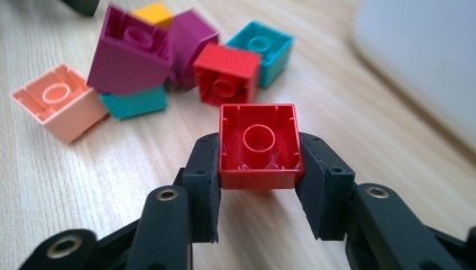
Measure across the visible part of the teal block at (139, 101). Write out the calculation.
True size: about 3.0 cm
Endpoints: (107, 107), (165, 98)
Apparent size = sqrt((165 - 107)^2 + (107 - 98)^2) = 59 px
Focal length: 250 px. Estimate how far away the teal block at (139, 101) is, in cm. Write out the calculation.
Distance = focal length * true size / apparent size = 250 * 3.0 / 59 = 12.7 cm
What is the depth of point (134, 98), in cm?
13.1
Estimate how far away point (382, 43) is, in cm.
14.7
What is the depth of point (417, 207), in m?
0.118
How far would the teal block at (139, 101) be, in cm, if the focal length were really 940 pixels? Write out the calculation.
Distance = focal length * true size / apparent size = 940 * 3.0 / 59 = 47.8 cm
